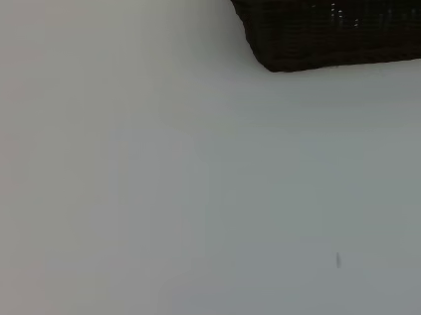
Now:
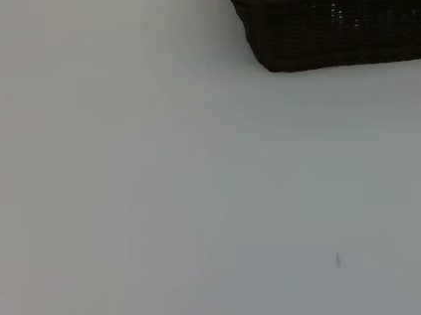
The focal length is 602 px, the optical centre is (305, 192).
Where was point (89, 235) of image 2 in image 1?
[88, 234]
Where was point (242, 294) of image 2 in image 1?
[241, 294]
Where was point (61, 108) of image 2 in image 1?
[60, 108]
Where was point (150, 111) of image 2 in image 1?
[150, 111]
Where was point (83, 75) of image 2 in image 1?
[82, 74]
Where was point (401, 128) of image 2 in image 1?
[401, 128]
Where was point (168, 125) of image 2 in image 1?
[168, 125]
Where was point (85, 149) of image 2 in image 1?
[84, 149]
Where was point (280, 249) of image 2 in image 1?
[279, 249]
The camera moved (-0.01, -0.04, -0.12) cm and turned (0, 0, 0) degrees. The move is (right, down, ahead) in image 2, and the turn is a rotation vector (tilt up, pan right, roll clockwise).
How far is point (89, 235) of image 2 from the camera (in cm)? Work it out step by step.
Match in image 1: (88, 234)
Lens distortion: small
With the camera's turn undone = (88, 234) rotated by (0, 0, 0) degrees = (88, 234)
Parallax in x = 88 - 89 = -1 px, too small to triangulate
Depth ≈ 40.4 cm
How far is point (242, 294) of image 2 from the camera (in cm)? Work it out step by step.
Match in image 1: (241, 294)
Lens distortion: small
With the camera's turn undone = (241, 294) rotated by (0, 0, 0) degrees = (241, 294)
Parallax in x = 241 - 242 = -1 px, too small to triangulate
Depth ≈ 37.9 cm
